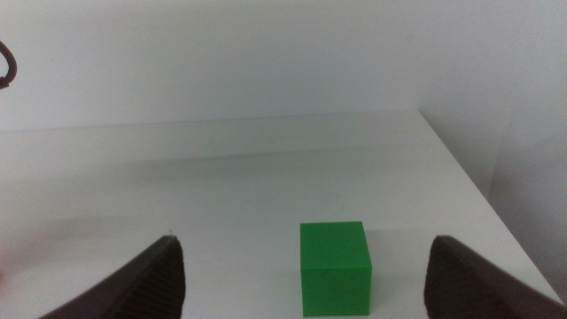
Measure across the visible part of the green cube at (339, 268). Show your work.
Physical span ≈ 5.0 cm
Opposite edges: (300, 270), (371, 268)
Span in the image = √((371 − 300)² + (270 − 268)²) = 71 px
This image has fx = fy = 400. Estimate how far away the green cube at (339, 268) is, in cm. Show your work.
Distance from the camera = focal length × physical span ÷ span in the image = 400 × 5.0 ÷ 71 = 28.2 cm
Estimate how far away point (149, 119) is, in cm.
65.2
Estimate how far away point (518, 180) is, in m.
0.627
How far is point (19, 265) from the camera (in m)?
0.376
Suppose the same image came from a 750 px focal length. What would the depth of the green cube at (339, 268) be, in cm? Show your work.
Distance from the camera = focal length × physical span ÷ span in the image = 750 × 5.0 ÷ 71 = 52.8 cm
